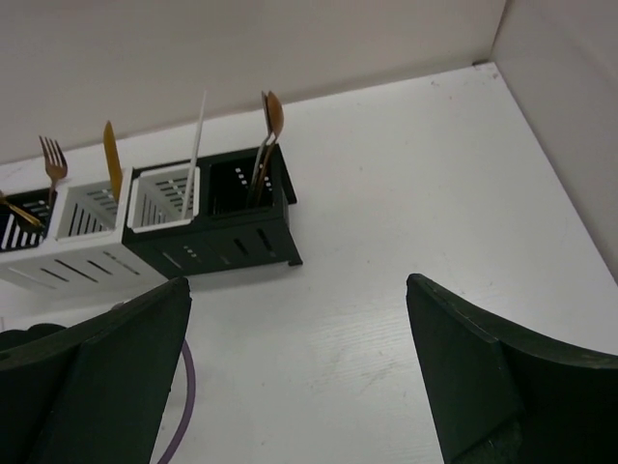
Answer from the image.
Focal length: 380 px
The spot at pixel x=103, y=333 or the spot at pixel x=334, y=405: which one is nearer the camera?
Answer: the spot at pixel x=103, y=333
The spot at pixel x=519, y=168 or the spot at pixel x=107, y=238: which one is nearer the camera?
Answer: the spot at pixel x=107, y=238
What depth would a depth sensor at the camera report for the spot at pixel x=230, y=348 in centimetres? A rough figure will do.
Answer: ~48 centimetres
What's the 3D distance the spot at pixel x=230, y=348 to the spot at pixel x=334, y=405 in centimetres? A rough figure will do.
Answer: ~15 centimetres
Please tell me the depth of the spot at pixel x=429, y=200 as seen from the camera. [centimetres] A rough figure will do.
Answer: ~54 centimetres
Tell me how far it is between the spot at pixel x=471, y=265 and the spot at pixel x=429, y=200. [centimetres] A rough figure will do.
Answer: ~11 centimetres
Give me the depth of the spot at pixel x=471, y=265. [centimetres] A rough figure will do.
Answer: ~49 centimetres
